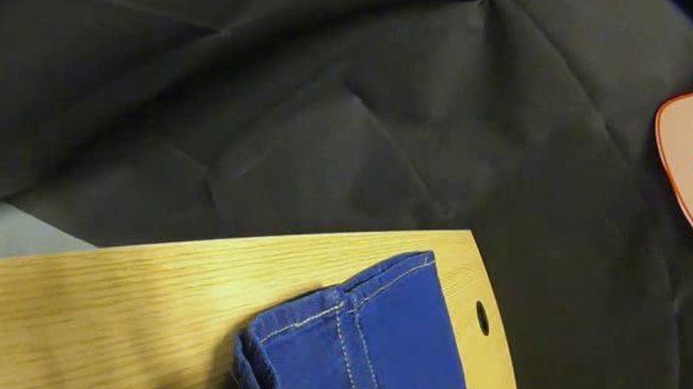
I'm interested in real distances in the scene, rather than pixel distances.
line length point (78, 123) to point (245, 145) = 38.3 centimeters
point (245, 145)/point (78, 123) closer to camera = point (78, 123)
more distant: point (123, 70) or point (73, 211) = point (73, 211)
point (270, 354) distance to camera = 16.4 centimeters
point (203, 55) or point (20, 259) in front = point (20, 259)
